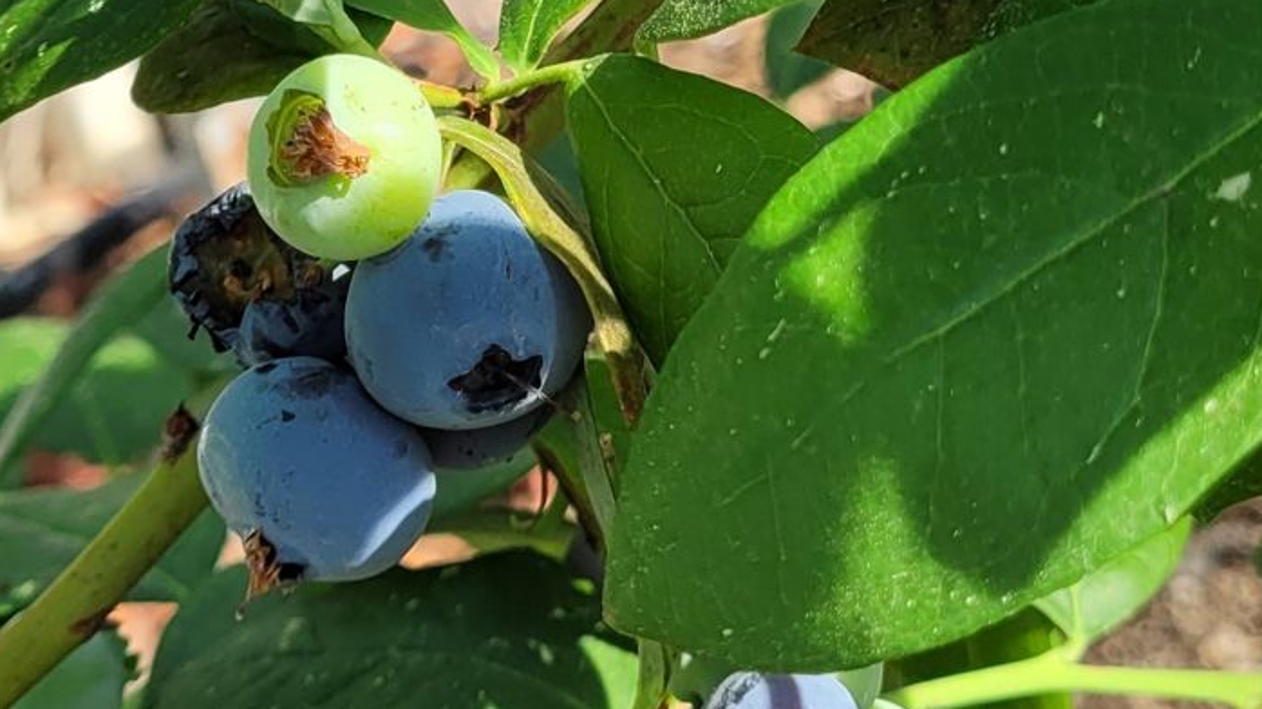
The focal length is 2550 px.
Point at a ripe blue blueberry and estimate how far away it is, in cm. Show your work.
Position in the image: (465, 319)
Endpoints: (351, 360), (574, 281)
Size in the image = sqrt((574 - 351)^2 + (360 - 281)^2) = 237 px
Real size: about 1.6 cm
Distance from the camera = focal length * real size / size in the image = 2550 * 1.6 / 237 = 17.2 cm
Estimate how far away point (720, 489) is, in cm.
15.1
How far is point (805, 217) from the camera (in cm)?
14.9
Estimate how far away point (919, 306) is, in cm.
14.8
